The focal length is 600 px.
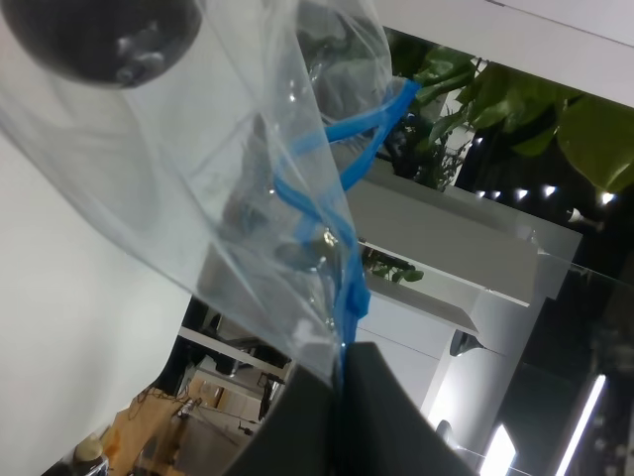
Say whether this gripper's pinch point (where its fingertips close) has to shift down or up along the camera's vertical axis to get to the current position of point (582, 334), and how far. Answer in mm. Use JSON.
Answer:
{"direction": "down", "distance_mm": 740}

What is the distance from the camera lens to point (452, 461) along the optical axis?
81 mm

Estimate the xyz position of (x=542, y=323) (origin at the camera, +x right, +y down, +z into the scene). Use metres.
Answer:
(1.806, 0.677, 4.970)

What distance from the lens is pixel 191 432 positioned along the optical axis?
4004mm

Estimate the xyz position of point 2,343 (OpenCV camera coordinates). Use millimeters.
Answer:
(-189, 60, 359)

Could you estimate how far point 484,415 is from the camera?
5.176 meters

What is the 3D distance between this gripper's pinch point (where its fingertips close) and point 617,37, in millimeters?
932

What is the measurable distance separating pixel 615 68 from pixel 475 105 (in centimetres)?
86.4

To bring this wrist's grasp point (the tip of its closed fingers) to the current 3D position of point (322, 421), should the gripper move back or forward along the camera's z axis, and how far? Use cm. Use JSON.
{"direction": "back", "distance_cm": 3.2}

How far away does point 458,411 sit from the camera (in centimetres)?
519.6

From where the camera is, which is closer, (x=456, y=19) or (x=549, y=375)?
(x=456, y=19)

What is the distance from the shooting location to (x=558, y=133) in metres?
1.838

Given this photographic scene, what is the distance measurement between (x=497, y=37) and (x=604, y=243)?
14.709 ft

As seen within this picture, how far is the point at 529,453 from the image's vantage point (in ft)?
17.007

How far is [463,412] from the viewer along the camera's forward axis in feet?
17.031

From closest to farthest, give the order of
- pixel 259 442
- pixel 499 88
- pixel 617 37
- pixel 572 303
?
pixel 259 442 → pixel 617 37 → pixel 499 88 → pixel 572 303

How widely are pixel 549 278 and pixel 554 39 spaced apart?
14.323ft

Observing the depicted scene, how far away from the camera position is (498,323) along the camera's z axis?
4.967 meters

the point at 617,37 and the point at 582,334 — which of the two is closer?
the point at 617,37

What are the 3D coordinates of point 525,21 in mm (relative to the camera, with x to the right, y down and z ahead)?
(308, -334, 921)

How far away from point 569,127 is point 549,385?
3.829 m

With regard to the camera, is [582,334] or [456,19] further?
[582,334]

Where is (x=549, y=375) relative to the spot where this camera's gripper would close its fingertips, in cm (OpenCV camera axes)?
(188.9, 108.8, 493.3)

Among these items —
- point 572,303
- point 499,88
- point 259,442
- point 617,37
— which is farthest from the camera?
point 572,303

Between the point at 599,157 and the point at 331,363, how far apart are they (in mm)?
1706

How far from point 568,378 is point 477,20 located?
473.3 cm

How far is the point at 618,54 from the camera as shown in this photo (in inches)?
37.18
